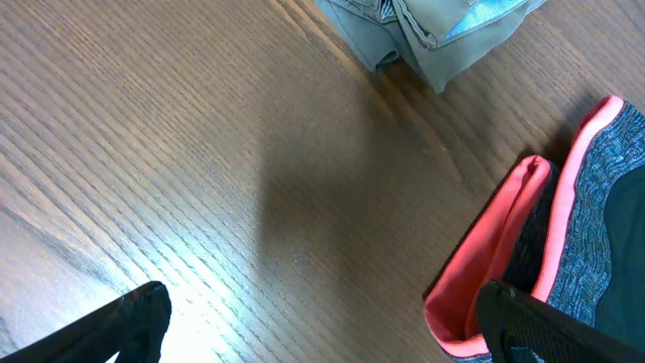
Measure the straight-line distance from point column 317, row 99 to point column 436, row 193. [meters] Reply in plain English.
In the real scene, point column 317, row 99 and point column 436, row 193 are separated by 0.099 m, point to point.
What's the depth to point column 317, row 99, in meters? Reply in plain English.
Point column 317, row 99 appears at a camera distance of 0.210 m.
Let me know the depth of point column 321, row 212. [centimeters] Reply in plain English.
Point column 321, row 212 sits 20.4 cm from the camera.
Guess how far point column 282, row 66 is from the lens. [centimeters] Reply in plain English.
Point column 282, row 66 sits 20.8 cm from the camera.
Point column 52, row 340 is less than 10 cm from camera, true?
yes
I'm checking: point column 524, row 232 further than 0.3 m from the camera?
no
